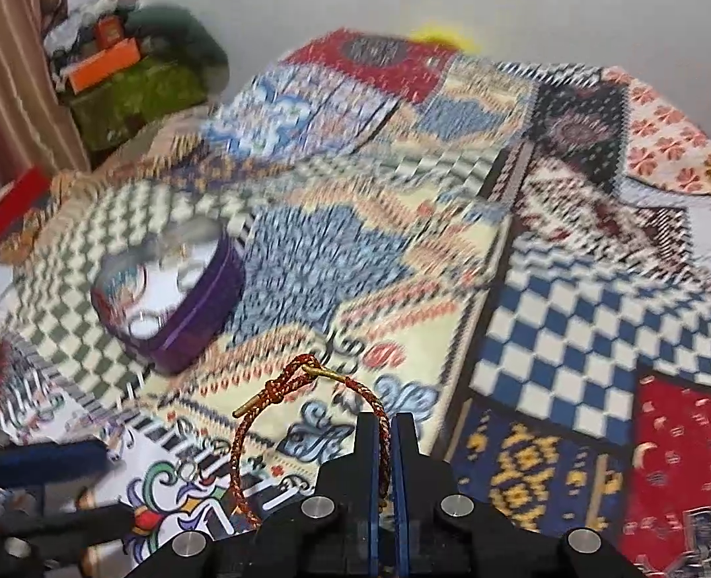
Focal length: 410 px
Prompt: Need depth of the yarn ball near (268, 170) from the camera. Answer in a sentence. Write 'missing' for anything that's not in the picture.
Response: missing

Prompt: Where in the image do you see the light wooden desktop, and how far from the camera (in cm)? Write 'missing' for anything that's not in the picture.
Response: missing

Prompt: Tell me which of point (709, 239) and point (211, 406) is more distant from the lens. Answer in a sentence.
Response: From the camera's viewpoint, the farther of point (709, 239) and point (211, 406) is point (709, 239).

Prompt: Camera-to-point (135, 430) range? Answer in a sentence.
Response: The image puts point (135, 430) at a depth of 15.7 centimetres.

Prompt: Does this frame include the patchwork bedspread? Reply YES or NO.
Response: YES

